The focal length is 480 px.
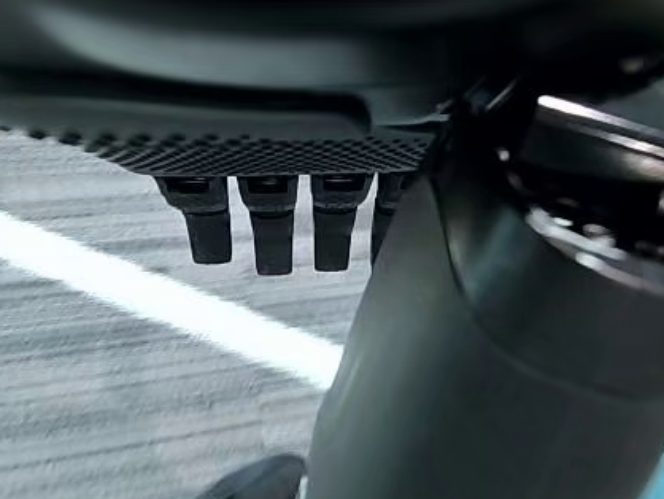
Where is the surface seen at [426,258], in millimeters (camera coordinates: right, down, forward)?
(15, 1, 75)

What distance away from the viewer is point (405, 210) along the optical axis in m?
0.08

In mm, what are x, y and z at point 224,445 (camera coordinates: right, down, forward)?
(-125, 226, 568)

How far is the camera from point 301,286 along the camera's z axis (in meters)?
0.61

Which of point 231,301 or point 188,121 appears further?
point 231,301

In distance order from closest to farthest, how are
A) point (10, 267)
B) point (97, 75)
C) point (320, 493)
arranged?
point (97, 75), point (320, 493), point (10, 267)

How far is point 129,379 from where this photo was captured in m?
0.56

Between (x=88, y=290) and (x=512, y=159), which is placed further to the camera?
(x=88, y=290)

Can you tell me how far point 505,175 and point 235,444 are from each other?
571 millimetres

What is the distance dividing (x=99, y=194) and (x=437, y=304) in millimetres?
611

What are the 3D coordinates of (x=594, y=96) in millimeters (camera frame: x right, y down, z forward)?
(34, -20, 63)

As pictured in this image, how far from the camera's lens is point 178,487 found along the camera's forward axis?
0.55 m

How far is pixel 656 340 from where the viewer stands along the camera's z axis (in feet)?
0.20

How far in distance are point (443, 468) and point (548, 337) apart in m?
0.03

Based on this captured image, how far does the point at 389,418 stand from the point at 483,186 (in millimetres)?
40

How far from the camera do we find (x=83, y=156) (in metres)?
0.60

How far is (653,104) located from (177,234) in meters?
0.59

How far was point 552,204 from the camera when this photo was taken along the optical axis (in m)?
0.07

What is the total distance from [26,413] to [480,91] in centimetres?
62.8

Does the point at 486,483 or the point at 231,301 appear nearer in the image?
the point at 486,483

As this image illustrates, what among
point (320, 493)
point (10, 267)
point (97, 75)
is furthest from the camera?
point (10, 267)

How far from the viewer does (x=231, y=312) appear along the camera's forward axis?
1.948ft

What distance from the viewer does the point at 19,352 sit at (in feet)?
1.79
